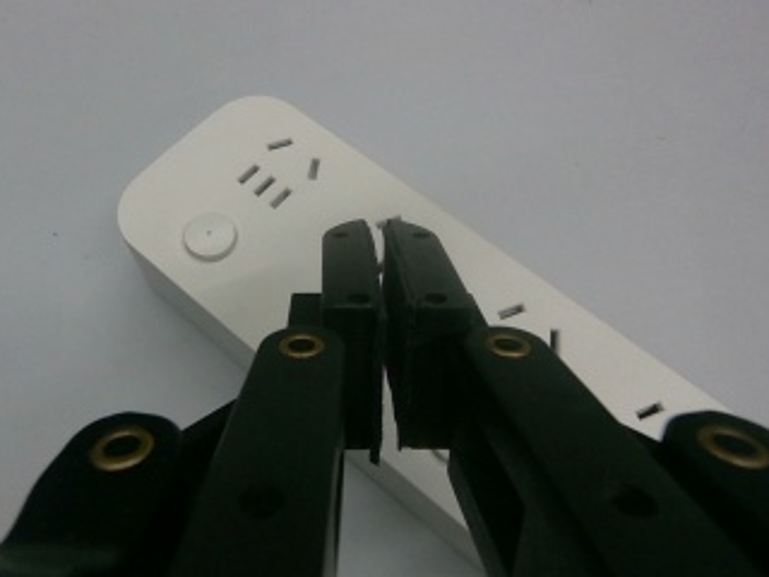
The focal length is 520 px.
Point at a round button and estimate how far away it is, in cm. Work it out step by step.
Location: (210, 234)
Edges: (183, 238), (236, 238)
Span in the image = 236 - 183 = 53 px
Actual span ~ 1.4 cm
Depth = focal length * actual span / span in the image = 520 * 1.4 / 53 = 13.7 cm
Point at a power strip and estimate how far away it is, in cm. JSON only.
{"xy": [231, 207], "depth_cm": 14.9}
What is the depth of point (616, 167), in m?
0.202
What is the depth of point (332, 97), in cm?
20.8
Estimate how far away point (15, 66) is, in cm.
20.7
